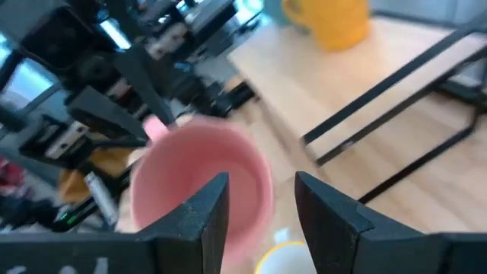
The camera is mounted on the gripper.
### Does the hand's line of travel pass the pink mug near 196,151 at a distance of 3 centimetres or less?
No.

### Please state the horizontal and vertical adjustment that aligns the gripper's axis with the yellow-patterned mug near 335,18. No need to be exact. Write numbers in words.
Right: eleven centimetres, then up: nine centimetres.

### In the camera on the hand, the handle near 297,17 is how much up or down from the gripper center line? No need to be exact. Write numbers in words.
Up: ten centimetres.

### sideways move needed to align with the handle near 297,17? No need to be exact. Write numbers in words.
Right: seven centimetres.

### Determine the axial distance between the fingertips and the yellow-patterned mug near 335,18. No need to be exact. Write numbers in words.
Twenty-five centimetres.

